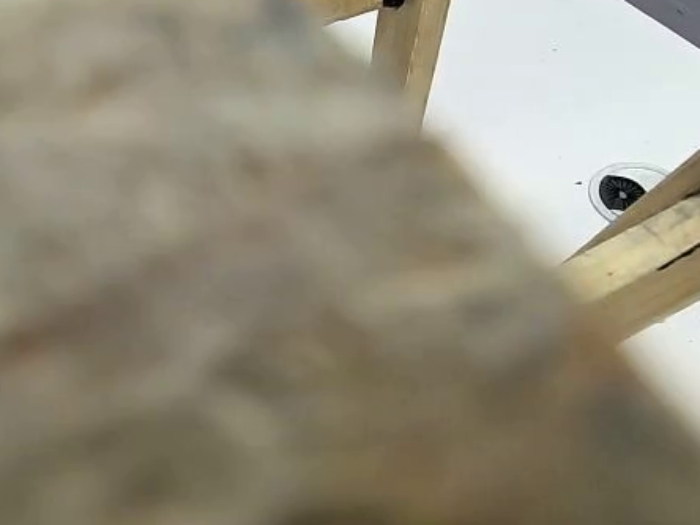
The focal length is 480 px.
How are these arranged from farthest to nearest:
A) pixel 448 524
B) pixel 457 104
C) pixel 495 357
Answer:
pixel 457 104 → pixel 495 357 → pixel 448 524

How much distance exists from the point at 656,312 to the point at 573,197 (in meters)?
0.232

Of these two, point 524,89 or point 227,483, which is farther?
point 524,89

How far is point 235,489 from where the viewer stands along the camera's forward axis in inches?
2.39

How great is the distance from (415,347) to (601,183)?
292 millimetres

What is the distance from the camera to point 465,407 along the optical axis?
7.4 cm

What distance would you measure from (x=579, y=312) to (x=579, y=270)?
11mm

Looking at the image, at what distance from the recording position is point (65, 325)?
3.22 inches

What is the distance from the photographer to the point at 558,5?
440 mm

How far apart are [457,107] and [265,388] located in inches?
13.34

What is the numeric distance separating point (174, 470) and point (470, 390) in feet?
0.150

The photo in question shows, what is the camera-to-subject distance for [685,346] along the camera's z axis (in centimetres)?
26.3

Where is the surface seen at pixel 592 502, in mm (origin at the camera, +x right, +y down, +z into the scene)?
(34, 34, 72)

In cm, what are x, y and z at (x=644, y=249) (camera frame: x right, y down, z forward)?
(4.8, -0.2, 8.6)

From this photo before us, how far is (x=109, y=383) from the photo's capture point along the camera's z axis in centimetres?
7.4

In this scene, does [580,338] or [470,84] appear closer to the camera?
[580,338]

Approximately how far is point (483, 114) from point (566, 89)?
66 mm

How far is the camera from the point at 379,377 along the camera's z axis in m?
0.075

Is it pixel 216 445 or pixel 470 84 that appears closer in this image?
pixel 216 445

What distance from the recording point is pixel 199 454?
66mm

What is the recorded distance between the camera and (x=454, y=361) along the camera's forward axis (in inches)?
3.12

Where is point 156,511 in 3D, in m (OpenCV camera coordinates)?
(-0.027, 0.035, 0.063)

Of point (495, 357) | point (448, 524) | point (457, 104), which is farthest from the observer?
point (457, 104)
